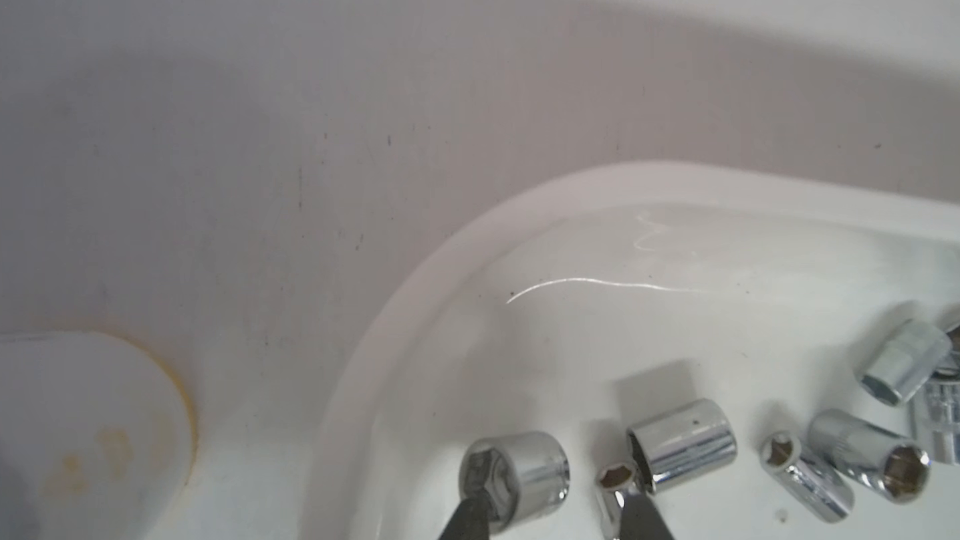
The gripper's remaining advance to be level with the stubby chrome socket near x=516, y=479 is 0.011m.
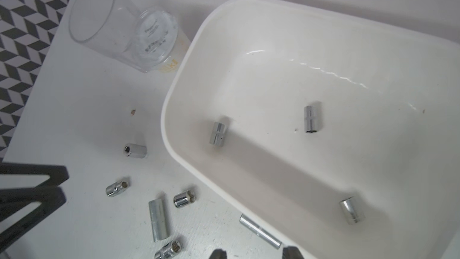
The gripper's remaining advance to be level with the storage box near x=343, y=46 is 0.127m.
